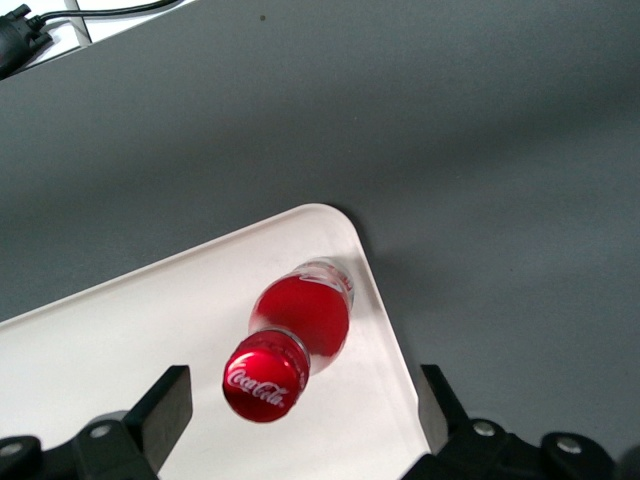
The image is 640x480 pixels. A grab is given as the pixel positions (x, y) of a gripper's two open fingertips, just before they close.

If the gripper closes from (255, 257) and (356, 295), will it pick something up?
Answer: No

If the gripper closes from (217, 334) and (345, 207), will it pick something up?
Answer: No

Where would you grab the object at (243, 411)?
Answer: [[226, 322], [331, 385]]

